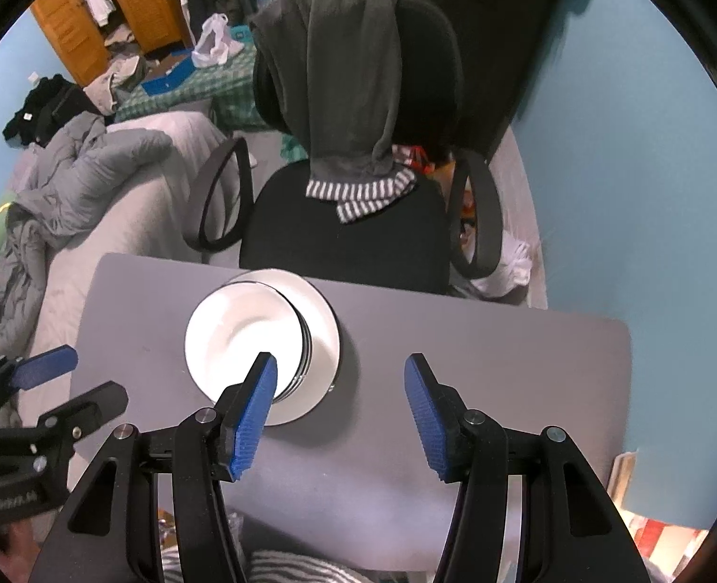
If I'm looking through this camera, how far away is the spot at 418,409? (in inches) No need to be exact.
4
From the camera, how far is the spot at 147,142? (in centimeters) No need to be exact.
64
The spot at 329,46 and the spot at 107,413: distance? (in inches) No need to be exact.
25
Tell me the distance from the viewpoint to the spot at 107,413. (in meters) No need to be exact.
0.09
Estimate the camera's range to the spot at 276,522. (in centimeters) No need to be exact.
27
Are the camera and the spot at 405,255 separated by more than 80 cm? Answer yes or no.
no
